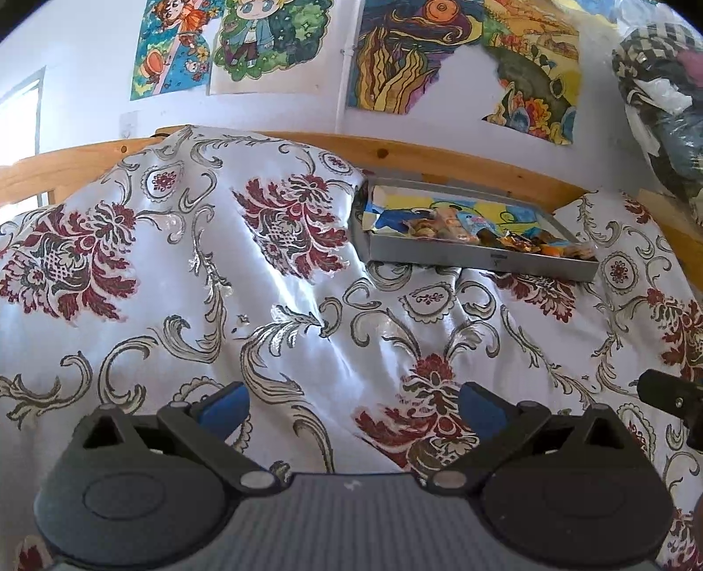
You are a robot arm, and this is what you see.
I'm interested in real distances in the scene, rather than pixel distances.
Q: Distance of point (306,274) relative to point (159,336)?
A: about 7.3 in
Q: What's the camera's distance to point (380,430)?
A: about 9.3 in
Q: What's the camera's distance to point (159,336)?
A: about 9.2 in
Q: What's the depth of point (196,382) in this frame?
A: about 8.5 in
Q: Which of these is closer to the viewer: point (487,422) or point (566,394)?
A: point (487,422)
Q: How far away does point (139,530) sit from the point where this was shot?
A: about 1.4 in
